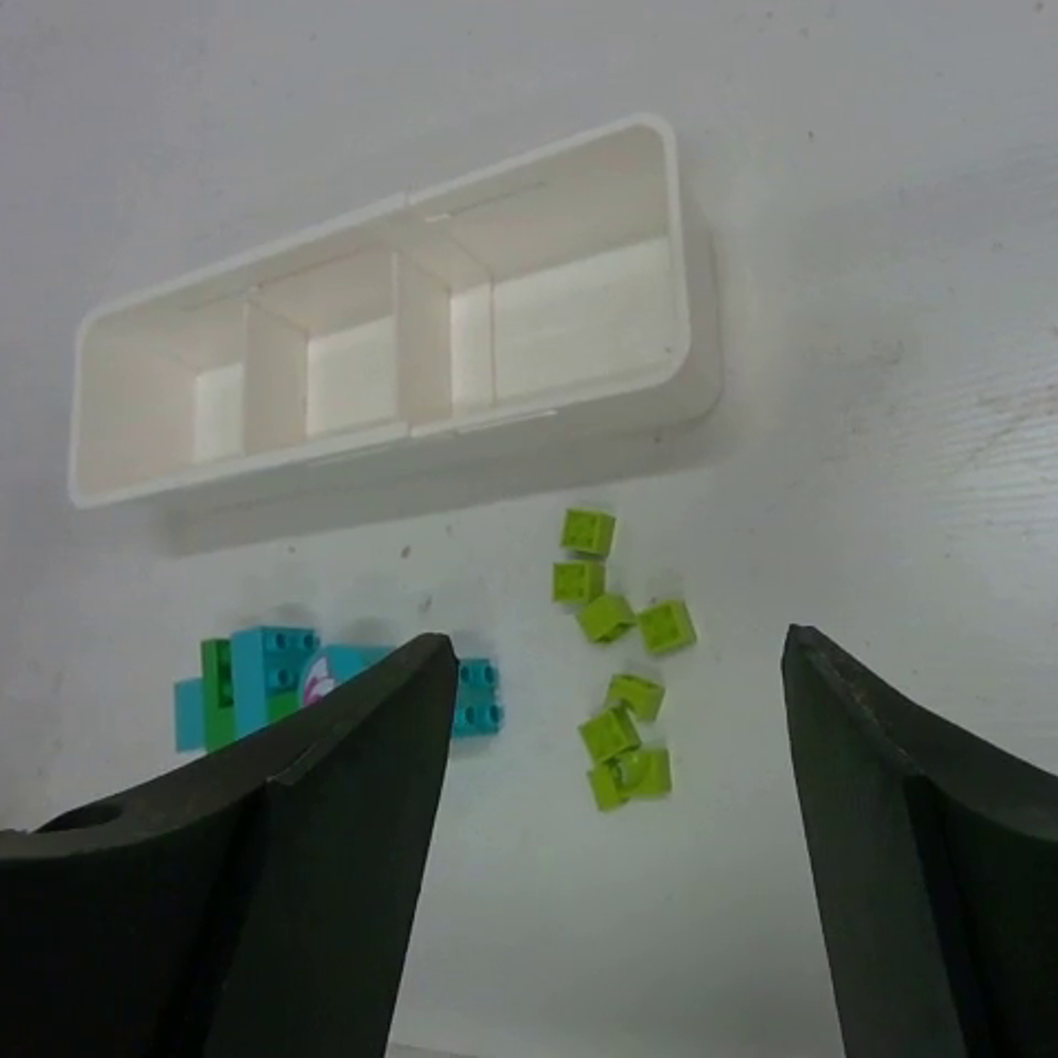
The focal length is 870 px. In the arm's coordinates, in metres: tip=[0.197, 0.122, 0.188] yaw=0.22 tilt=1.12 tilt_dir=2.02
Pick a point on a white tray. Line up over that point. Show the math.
White tray: at (519, 307)
Spot straight below the gripper: (846, 676)
Offset right in the picture ≈ -0.131 m
Offset up in the picture ≈ 0.161 m
Picture right, in the arm's axes = (cos(yaw), sin(yaw)) = (cos(0.22), sin(0.22)) = (0.976, 0.218)
Picture up, in the arm's axes = (-sin(yaw), cos(yaw)) = (-0.218, 0.976)
Move = offset right · picture right + offset up · picture up = -0.131 · (0.976, 0.218) + 0.161 · (-0.218, 0.976) = (-0.163, 0.129) m
Goal = tip + move = (0.197, 0.122) + (-0.163, 0.129) = (0.034, 0.251) m
Length of the move = √((-0.163)² + 0.129²) = 0.208 m
Already lined up (within 0.02 m)? 0.208 ≥ 0.02, so no
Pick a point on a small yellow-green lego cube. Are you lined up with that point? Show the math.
Small yellow-green lego cube: at (587, 534)
Spot straight below the gripper: (846, 676)
Offset right in the picture ≈ -0.095 m
Offset up in the picture ≈ 0.056 m
Picture right, in the arm's axes = (cos(yaw), sin(yaw)) = (cos(0.22), sin(0.22)) = (0.976, 0.218)
Picture up, in the arm's axes = (-sin(yaw), cos(yaw)) = (-0.218, 0.976)
Move = offset right · picture right + offset up · picture up = -0.095 · (0.976, 0.218) + 0.056 · (-0.218, 0.976) = (-0.105, 0.034) m
Goal = tip + move = (0.197, 0.122) + (-0.105, 0.034) = (0.092, 0.156) m
Length of the move = √((-0.105)² + 0.034²) = 0.110 m
Lined up (within 0.02 m)? 0.110 ≥ 0.02, so no
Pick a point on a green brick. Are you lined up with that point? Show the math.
Green brick: at (635, 693)
Spot straight below the gripper: (846, 676)
Offset right in the picture ≈ -0.076 m
Offset up in the picture ≈ -0.005 m
Picture right, in the arm's axes = (cos(yaw), sin(yaw)) = (cos(0.22), sin(0.22)) = (0.976, 0.218)
Picture up, in the arm's axes = (-sin(yaw), cos(yaw)) = (-0.218, 0.976)
Move = offset right · picture right + offset up · picture up = -0.076 · (0.976, 0.218) + (-0.005) · (-0.218, 0.976) = (-0.073, -0.021) m
Goal = tip + move = (0.197, 0.122) + (-0.073, -0.021) = (0.124, 0.101) m
Length of the move = √((-0.073)² + (-0.021)²) = 0.076 m
Lined up (within 0.02 m)? 0.076 ≥ 0.02, so no
